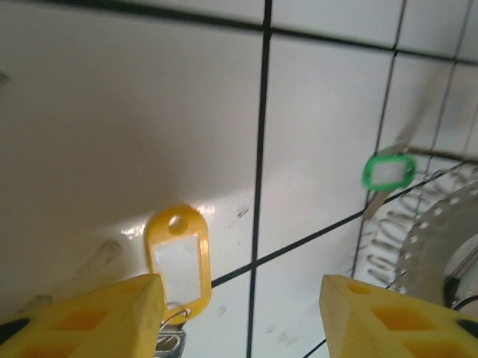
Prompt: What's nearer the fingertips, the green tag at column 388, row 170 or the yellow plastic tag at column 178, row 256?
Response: the yellow plastic tag

